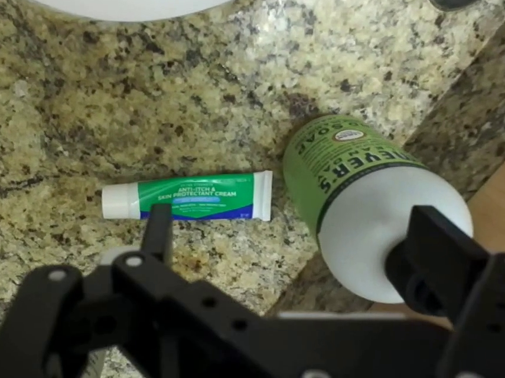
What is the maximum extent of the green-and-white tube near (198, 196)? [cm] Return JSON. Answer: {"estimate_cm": 11.6}
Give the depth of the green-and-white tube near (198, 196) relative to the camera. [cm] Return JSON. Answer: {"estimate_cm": 29.5}
